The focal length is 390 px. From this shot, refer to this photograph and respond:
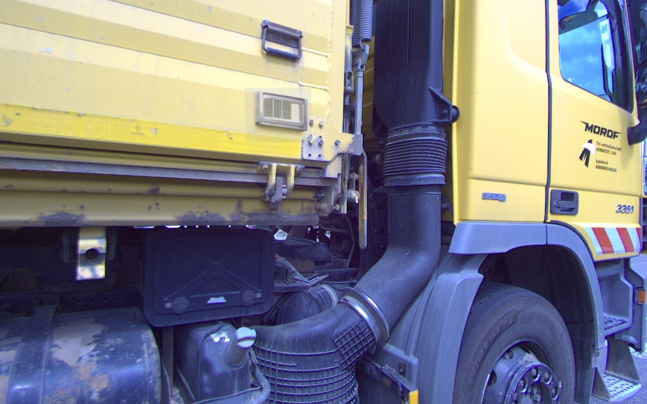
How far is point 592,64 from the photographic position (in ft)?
6.44

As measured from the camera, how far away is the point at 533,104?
5.97 ft

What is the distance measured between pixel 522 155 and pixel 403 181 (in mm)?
485

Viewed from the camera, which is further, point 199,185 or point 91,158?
point 91,158

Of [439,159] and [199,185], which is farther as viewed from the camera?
[439,159]

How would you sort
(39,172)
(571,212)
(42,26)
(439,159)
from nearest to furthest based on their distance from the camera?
1. (39,172)
2. (42,26)
3. (439,159)
4. (571,212)

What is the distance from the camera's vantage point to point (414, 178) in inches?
63.2

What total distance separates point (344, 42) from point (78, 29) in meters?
0.79

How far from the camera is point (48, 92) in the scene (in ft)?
3.56

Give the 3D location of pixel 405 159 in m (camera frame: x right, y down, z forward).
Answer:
(0.33, -0.17, 1.61)

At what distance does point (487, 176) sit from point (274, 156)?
0.81m

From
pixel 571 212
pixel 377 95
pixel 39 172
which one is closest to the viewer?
pixel 39 172

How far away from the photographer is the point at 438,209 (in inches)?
65.7

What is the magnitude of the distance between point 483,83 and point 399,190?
0.51 m

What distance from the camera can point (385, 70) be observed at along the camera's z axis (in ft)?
5.93

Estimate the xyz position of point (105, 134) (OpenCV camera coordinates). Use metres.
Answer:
(-0.67, -0.20, 1.18)

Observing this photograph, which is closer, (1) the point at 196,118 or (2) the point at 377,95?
(1) the point at 196,118

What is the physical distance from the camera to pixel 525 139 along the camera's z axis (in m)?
1.80

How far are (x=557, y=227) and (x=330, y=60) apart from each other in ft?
4.51

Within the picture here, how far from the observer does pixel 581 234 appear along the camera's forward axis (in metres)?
2.22

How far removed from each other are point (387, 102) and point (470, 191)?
53 centimetres

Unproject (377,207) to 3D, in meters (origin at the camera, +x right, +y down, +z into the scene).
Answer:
(0.27, 0.03, 1.94)

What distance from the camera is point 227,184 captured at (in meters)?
1.17
